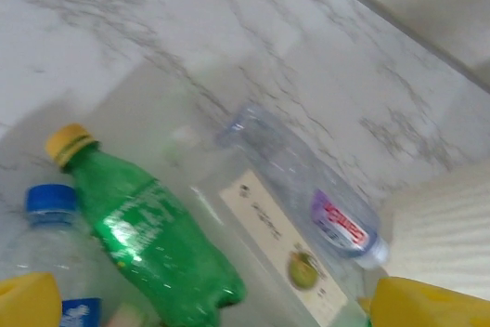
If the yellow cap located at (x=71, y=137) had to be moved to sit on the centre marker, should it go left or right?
right
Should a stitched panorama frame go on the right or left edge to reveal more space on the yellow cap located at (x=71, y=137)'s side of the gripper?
left
